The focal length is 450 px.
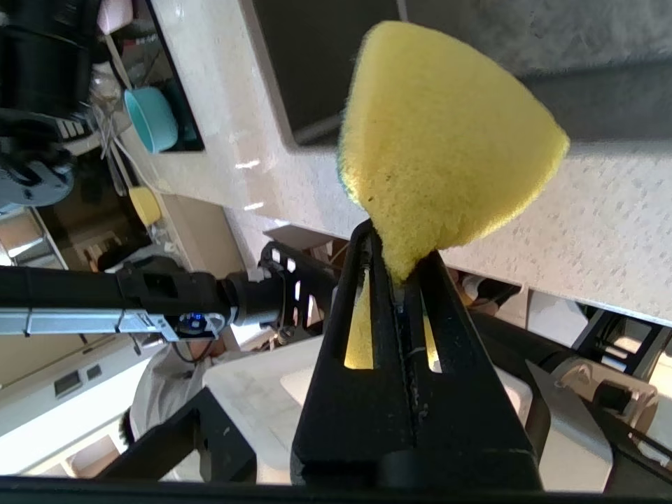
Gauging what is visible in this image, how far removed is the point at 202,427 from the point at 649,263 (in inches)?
12.58

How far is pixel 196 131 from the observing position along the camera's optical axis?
78.4 centimetres

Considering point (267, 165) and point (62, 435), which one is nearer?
point (267, 165)

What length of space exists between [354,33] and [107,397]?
12.572 feet

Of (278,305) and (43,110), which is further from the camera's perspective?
(278,305)

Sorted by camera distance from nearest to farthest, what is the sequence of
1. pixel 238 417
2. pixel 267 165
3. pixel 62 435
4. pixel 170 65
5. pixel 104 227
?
pixel 238 417 → pixel 267 165 → pixel 170 65 → pixel 104 227 → pixel 62 435

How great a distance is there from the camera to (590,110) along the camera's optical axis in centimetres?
31.9

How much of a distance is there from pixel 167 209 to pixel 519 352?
1.112 meters

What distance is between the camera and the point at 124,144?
51.82 inches

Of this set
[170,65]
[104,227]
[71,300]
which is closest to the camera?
[71,300]

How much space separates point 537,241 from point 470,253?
0.202 ft

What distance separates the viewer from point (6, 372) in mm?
3473

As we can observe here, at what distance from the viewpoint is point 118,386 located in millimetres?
3649

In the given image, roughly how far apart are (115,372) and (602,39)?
4.017 meters

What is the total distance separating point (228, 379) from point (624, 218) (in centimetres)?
31.0

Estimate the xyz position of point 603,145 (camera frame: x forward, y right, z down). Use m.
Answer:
(0.253, 0.153, -0.061)

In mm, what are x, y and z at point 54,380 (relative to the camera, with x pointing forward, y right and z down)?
(3584, -2209, 1011)

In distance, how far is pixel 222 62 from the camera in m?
0.594

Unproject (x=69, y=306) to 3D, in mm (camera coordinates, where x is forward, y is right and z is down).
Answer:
(501, -292, 60)

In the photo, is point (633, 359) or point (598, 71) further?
point (633, 359)

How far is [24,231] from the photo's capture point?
1.342 meters

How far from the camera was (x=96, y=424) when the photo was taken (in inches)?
142.18

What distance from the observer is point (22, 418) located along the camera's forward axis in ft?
10.809
